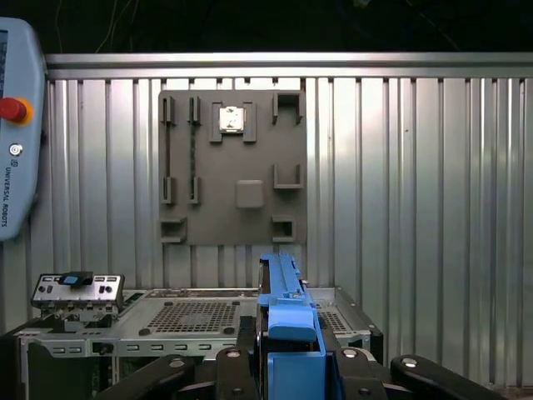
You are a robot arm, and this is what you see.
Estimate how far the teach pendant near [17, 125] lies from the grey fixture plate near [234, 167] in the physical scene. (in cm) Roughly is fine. ~29 centimeters
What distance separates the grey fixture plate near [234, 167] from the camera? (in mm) Roughly 461 millimeters.
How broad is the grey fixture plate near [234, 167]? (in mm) About 203 millimeters, judging by the image.
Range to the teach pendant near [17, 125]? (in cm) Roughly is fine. Close to 43 centimeters.
